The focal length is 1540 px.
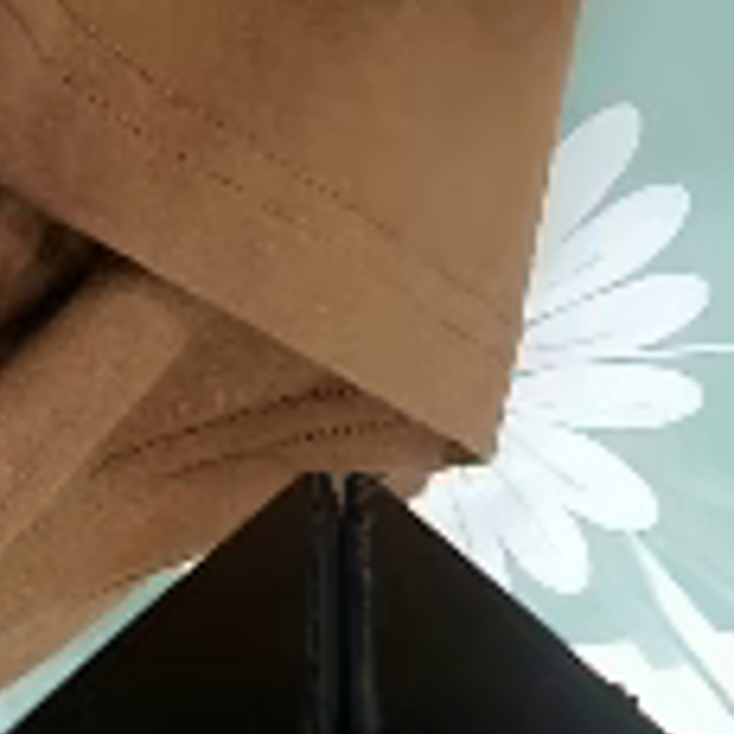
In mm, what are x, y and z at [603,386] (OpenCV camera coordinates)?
(45, 4, 295)

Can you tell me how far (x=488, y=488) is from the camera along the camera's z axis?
0.293m

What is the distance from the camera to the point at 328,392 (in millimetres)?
273

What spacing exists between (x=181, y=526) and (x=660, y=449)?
96 mm

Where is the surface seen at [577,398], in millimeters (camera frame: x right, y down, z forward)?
(40, 6, 294)

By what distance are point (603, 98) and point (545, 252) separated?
0.030 meters

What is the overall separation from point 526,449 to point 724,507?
0.046 metres

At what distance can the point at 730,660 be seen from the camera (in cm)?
32.1

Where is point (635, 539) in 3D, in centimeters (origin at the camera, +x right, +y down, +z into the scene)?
(5.3, 3.4, 30.6)

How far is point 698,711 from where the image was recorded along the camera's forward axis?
0.321 m

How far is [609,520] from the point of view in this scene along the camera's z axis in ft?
0.993

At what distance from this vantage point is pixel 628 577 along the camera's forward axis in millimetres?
307

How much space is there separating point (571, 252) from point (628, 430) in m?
0.039

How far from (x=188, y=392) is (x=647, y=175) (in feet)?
0.310

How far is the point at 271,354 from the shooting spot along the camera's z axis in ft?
0.874

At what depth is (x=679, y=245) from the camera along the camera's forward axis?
291 mm

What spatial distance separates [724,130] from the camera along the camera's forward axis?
0.288 m
